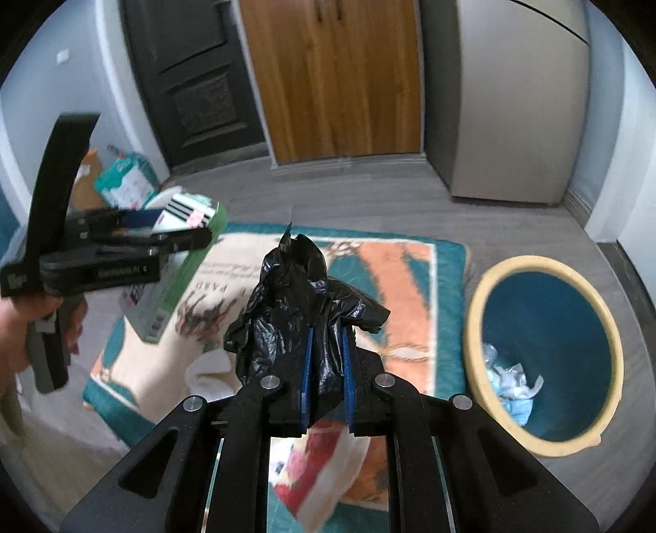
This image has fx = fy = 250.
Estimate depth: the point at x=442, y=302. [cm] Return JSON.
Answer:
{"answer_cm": 27.0}
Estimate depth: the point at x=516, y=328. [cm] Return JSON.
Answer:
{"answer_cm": 32.7}
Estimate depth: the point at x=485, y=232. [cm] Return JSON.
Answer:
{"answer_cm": 66.7}
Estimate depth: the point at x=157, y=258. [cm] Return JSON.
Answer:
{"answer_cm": 12.1}
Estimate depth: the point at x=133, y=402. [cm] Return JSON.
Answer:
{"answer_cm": 22.7}
